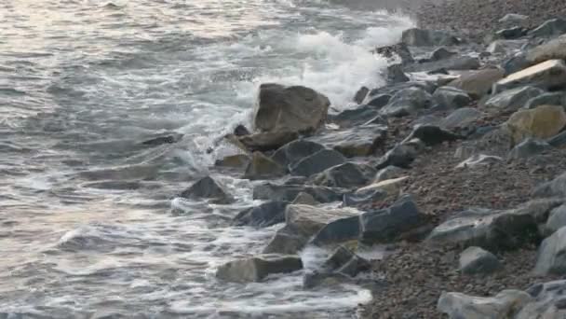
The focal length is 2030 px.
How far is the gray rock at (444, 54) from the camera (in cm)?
2887.5
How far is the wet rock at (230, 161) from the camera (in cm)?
2012.5
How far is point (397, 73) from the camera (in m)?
26.836
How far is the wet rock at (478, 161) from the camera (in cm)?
1645.3
